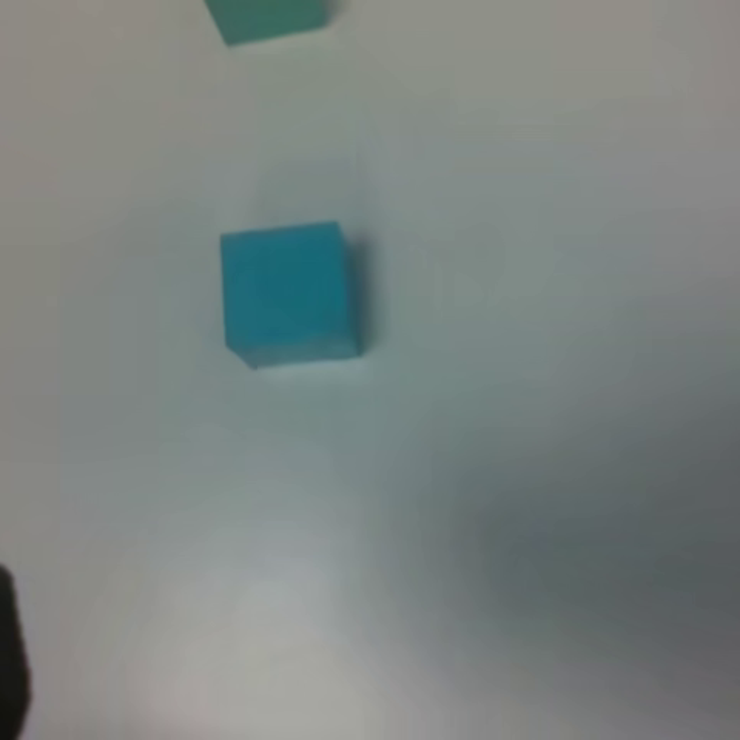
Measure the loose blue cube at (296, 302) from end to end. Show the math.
True span: about 4.6 cm
Edge pixels: (289, 227), (302, 362)
Apparent span = sqrt((302 - 289)^2 + (362 - 227)^2) = 136 px
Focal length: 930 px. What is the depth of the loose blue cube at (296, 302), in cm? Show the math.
Distance from the camera = focal length * true span / apparent span = 930 * 4.6 / 136 = 31.5 cm
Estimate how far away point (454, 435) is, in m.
0.321
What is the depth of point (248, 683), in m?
0.308
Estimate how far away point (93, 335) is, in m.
0.340
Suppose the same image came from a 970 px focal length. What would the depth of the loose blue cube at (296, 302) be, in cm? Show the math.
Distance from the camera = focal length * true span / apparent span = 970 * 4.6 / 136 = 32.8 cm
